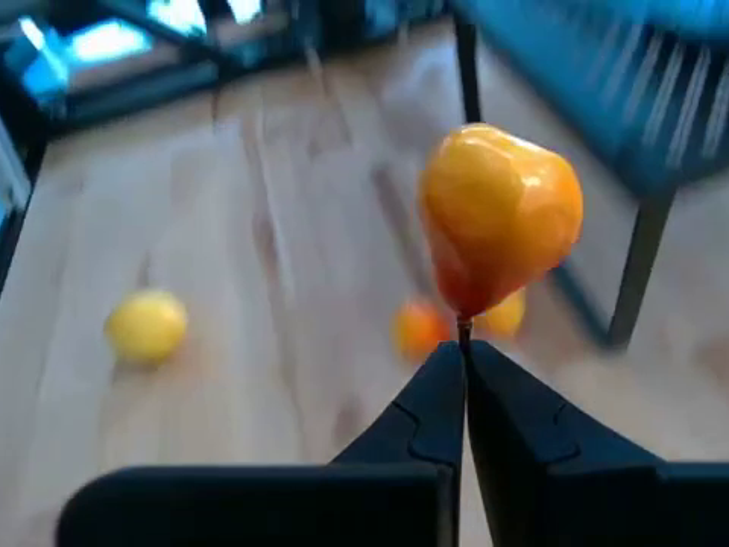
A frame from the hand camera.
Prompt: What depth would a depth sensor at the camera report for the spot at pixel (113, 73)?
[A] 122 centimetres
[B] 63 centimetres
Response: [B] 63 centimetres

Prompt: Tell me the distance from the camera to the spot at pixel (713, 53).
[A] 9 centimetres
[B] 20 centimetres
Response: [B] 20 centimetres

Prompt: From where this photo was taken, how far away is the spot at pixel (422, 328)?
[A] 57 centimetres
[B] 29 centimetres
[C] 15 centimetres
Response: [B] 29 centimetres

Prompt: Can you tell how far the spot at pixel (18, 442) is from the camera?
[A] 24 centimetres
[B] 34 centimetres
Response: [B] 34 centimetres

